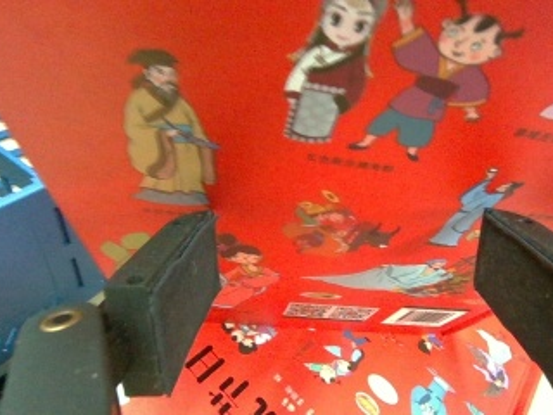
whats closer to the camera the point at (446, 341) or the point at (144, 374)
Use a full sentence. Measured from the camera, the closer of the point at (446, 341) and the point at (144, 374) is the point at (144, 374).
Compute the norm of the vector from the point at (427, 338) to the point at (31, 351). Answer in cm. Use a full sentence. Between the point at (427, 338) and the point at (31, 351), the distance is 20.2 centimetres.
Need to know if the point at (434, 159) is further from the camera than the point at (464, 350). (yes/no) no
